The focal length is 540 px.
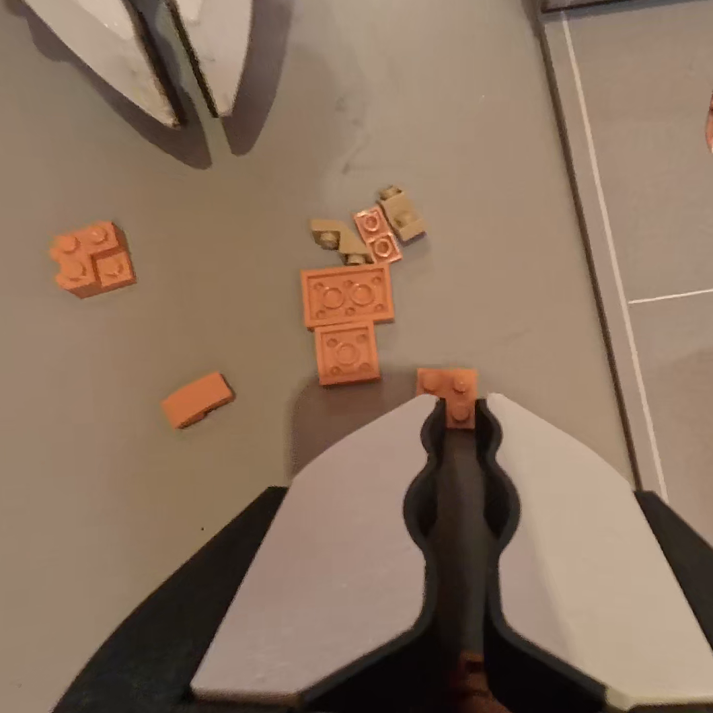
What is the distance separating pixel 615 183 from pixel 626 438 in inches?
2.84

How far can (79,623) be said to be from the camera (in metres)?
0.15

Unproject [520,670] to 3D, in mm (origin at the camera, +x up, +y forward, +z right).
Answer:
(-41, 62, 21)

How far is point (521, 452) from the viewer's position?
3.89 inches

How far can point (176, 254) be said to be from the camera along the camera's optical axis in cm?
17.3

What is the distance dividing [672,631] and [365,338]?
0.11 meters

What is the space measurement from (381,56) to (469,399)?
109 millimetres

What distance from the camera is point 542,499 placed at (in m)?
0.09

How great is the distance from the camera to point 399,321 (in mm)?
154

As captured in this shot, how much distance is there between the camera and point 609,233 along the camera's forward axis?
0.480ft

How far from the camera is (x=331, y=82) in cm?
18.1

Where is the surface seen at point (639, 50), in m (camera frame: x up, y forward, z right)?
(0.087, 0.160, 0.084)

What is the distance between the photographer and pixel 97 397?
0.538ft

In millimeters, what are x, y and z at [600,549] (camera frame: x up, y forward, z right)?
(-30, 74, 37)

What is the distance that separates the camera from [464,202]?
0.530ft
